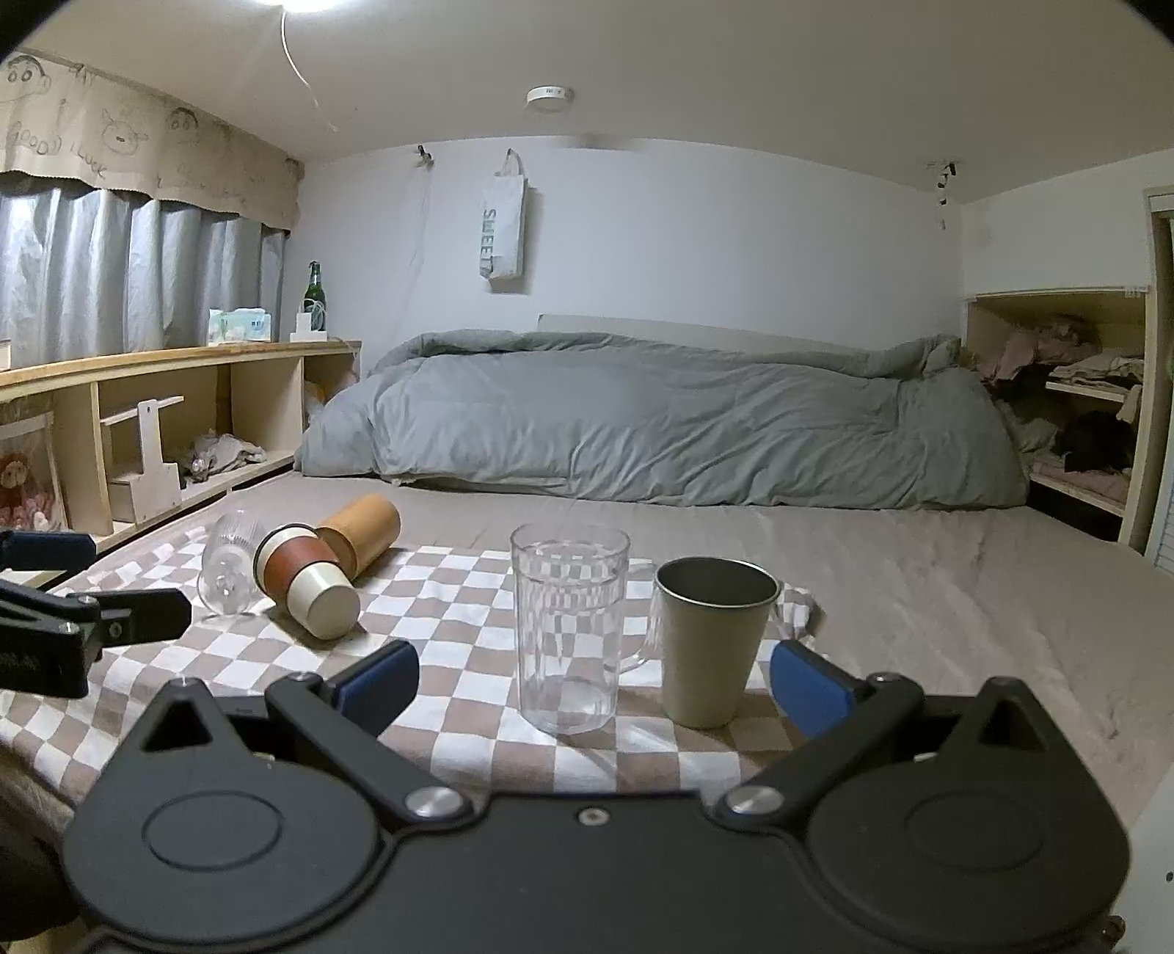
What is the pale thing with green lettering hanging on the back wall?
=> A tote bag
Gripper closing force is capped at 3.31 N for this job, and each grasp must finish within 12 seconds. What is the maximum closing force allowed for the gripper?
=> The closing force is capped at 3.31 N.
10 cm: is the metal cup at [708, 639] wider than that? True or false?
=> False
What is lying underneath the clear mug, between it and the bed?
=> Cloth
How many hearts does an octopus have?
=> An octopus has three hearts.
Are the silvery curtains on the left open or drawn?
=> The silvery curtains are drawn shut.
